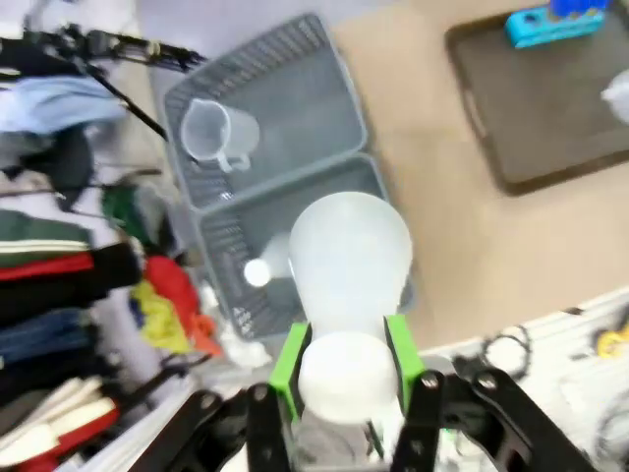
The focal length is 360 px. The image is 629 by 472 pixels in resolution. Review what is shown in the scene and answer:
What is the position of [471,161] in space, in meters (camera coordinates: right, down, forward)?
(0.249, -0.128, 0.528)

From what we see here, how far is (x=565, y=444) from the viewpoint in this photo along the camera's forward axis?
2.45 inches

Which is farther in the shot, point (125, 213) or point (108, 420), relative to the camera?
point (125, 213)

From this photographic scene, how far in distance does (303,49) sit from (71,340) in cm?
122.7

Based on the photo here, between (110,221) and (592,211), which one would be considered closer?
(592,211)

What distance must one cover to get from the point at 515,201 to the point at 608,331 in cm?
41.5

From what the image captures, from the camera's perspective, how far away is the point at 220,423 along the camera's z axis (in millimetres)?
94

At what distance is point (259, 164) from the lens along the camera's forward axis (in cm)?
63.3

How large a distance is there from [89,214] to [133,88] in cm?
78.2

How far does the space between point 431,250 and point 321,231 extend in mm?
421

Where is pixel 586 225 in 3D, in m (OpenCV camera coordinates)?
(0.453, -0.027, 0.479)

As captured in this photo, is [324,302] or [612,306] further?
[612,306]

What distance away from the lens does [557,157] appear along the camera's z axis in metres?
0.474

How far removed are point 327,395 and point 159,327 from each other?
170.7 cm

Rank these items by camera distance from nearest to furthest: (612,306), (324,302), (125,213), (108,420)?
(324,302) < (612,306) < (108,420) < (125,213)

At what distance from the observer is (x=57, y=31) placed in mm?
684

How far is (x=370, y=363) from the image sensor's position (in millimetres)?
116

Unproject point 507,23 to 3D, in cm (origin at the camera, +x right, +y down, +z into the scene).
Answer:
(30.4, -34.7, 43.4)

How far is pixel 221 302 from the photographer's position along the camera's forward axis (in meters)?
0.583

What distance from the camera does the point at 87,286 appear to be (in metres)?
1.238

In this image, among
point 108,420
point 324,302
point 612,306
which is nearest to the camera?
point 324,302

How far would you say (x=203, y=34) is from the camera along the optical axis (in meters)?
1.588

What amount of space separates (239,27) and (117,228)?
3.964 ft
